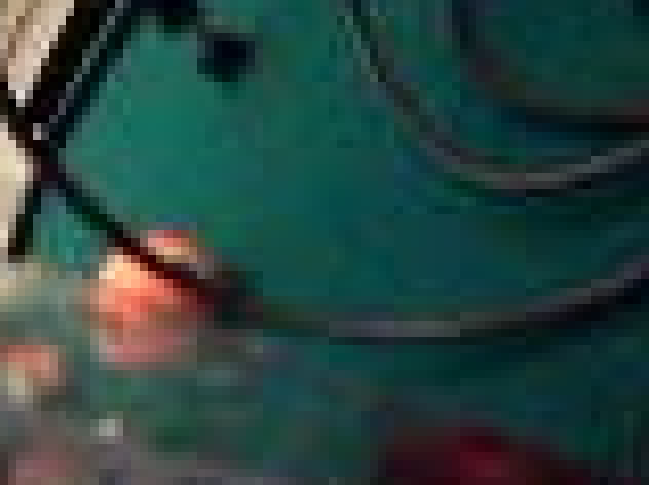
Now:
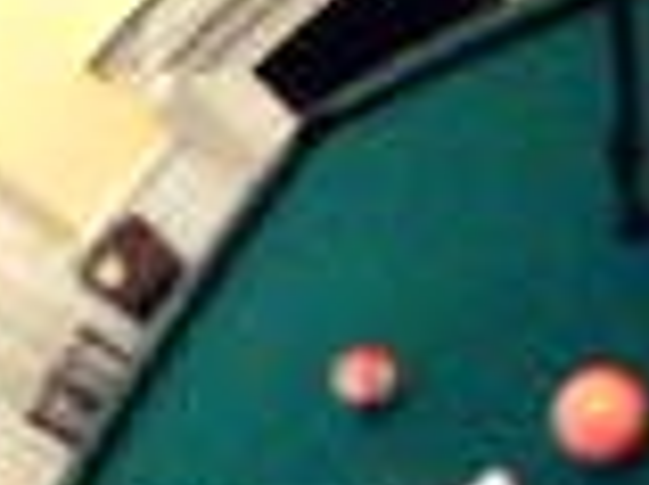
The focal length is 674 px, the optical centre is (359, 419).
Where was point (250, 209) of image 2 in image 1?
[9, 254]
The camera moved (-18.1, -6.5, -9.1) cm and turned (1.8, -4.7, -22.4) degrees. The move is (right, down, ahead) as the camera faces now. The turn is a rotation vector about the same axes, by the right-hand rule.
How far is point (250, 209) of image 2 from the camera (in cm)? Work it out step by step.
Same point in image 1: (9, 254)
Lens distortion: too large to triangulate
Depth ≈ 123.8 cm
